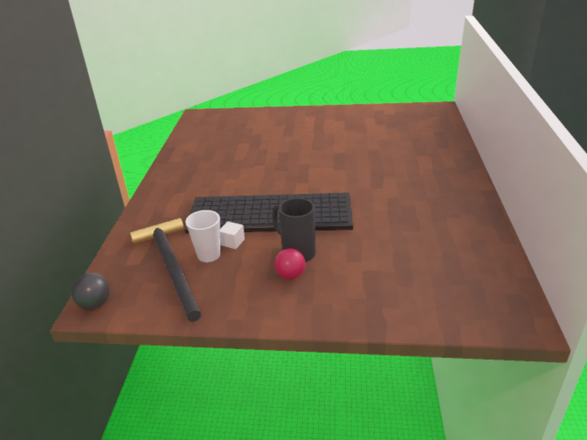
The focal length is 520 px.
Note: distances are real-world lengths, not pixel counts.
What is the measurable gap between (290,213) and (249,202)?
179mm

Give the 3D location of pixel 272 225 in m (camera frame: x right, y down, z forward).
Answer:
(-0.046, 0.012, 1.103)

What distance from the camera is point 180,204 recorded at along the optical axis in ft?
3.98

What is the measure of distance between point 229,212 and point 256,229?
0.08 metres

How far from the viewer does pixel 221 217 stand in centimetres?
113.1

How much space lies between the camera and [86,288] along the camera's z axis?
0.89 m

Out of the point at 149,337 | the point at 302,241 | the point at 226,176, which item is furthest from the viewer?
the point at 226,176

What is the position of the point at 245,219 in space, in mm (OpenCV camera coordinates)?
(-105, -1, 1121)

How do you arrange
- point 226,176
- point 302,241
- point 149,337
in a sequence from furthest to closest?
point 226,176 → point 302,241 → point 149,337

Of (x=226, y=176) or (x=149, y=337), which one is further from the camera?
(x=226, y=176)

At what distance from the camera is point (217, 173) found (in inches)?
52.39

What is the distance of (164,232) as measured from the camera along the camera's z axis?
1100 mm

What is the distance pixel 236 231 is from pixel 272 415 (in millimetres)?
1020

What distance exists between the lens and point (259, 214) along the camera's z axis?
1.14 meters

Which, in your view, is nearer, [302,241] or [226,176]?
[302,241]

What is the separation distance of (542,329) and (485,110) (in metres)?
0.62

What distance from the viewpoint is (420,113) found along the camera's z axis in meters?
1.56

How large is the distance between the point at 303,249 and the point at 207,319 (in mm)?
227

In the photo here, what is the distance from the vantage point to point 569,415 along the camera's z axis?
1801mm

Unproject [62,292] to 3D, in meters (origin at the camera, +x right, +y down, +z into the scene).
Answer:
(-0.685, 0.214, 1.507)

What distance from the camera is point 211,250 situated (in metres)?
1.02

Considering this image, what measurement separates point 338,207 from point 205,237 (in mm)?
316
